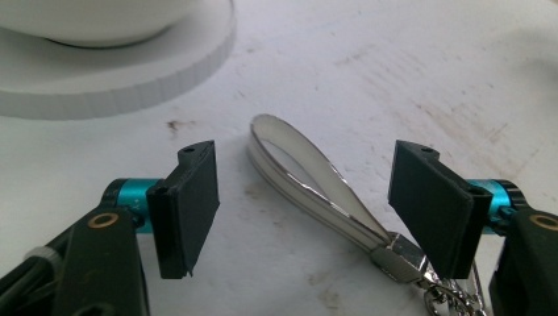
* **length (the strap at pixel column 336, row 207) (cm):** 8.0
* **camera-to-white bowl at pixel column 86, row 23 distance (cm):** 10.8
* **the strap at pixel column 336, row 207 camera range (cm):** 12.0
